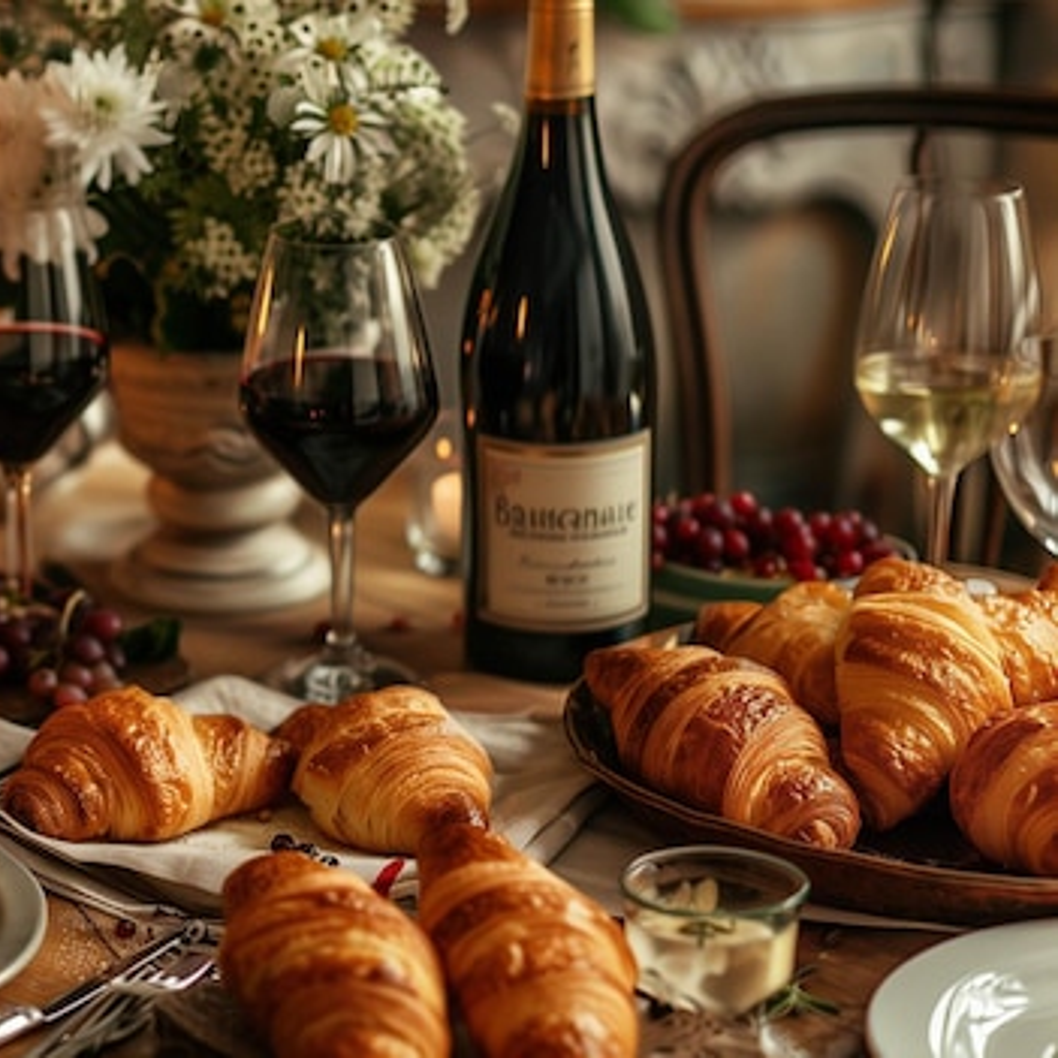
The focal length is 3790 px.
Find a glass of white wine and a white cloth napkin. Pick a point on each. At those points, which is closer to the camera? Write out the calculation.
Glass of white wine: pixel (950, 330), depth ≈ 183.4 cm
White cloth napkin: pixel (227, 845), depth ≈ 166.1 cm
Depths: 166.1 < 183.4
Answer: white cloth napkin
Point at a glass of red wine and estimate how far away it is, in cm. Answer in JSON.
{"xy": [336, 408], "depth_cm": 177.9}
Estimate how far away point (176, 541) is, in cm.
207.0
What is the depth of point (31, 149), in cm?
191.1
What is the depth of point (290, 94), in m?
1.884
